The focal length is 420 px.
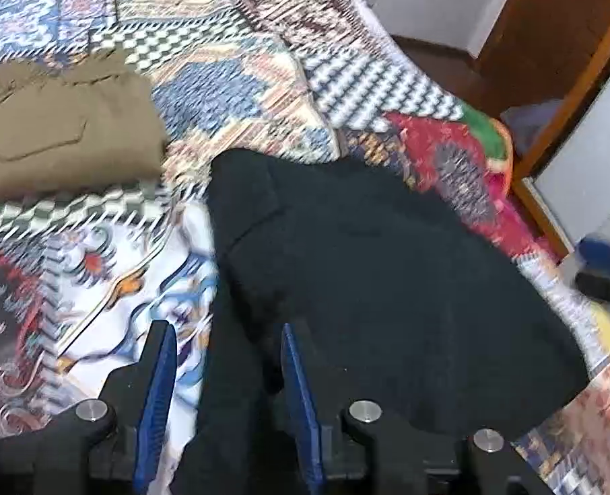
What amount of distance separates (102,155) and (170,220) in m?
0.072

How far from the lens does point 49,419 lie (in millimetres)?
179

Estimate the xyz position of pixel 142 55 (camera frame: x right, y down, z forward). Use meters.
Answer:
(-0.193, -0.239, 0.444)

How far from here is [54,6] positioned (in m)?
0.429

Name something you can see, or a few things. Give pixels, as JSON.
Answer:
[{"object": "dark pants", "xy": [372, 260]}]

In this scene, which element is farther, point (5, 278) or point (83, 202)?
point (83, 202)

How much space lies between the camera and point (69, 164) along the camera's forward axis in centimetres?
26.5

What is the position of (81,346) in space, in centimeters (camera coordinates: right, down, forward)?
(-12.8, 5.9, 21.2)

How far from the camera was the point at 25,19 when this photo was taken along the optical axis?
40.6 cm

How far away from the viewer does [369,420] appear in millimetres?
77

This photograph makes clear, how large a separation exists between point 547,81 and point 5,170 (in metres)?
2.189

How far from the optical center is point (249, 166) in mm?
261

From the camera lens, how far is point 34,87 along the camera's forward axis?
1.013 ft

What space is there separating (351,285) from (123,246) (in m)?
0.156

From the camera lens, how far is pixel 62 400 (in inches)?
7.43

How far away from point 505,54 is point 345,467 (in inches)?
95.17

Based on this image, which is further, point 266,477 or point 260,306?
point 260,306

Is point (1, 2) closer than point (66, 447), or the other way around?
point (66, 447)
